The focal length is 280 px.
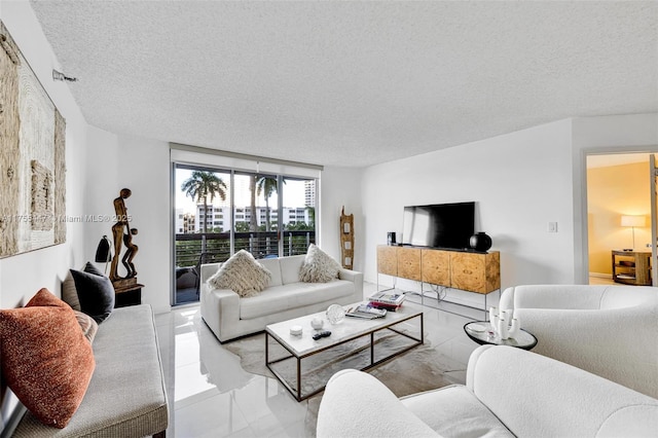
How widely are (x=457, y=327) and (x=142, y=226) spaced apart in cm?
407

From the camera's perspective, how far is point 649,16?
1.52m

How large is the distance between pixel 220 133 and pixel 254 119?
26.7 inches

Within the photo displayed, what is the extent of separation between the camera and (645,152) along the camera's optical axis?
294cm

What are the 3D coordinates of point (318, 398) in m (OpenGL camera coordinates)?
(-0.07, -1.24, -1.92)

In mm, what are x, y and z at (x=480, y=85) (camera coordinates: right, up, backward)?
(1244, 1092, -2285)

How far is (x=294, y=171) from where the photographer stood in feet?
16.5

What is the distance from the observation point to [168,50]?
5.91ft

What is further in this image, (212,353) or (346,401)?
(212,353)

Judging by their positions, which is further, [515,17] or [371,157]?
[371,157]

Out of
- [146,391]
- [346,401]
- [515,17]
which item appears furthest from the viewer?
[515,17]

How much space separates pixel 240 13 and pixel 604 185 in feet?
22.8

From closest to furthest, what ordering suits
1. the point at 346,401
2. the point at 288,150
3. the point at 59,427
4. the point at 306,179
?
1. the point at 346,401
2. the point at 59,427
3. the point at 288,150
4. the point at 306,179

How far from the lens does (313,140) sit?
147 inches

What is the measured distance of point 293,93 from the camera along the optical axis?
239cm

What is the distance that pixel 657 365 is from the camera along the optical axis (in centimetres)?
138

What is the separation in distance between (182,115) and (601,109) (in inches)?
167

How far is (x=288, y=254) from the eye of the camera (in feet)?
16.6

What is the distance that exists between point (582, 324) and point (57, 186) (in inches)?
136

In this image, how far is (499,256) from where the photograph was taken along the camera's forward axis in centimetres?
364

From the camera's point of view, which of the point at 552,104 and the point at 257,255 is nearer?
the point at 552,104

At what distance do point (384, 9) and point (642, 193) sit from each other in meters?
6.41

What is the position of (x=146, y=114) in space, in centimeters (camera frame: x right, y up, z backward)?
(-186, 106, -284)
